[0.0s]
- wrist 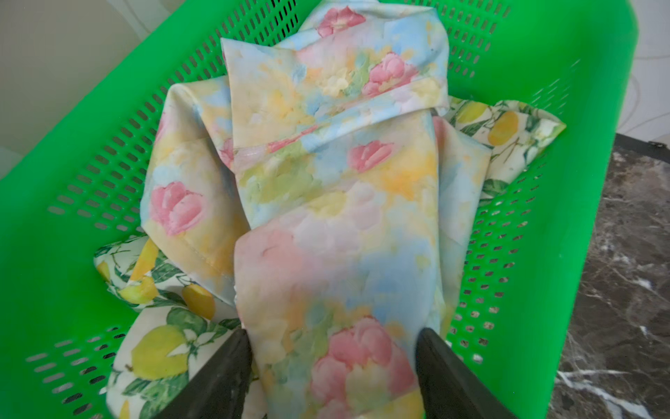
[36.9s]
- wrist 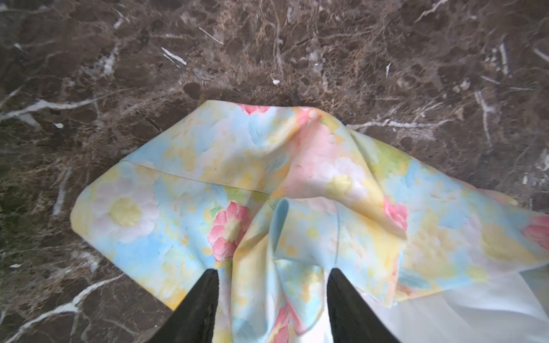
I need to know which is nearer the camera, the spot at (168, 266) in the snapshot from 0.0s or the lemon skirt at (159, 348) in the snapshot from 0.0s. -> The lemon skirt at (159, 348) in the snapshot from 0.0s
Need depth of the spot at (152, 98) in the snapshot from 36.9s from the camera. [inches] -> 7.4 inches
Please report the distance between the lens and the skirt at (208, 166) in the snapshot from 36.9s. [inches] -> 6.7 inches
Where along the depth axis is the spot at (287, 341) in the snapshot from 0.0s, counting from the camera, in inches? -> 3.3 inches
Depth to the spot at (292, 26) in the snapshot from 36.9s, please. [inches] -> 8.2 inches
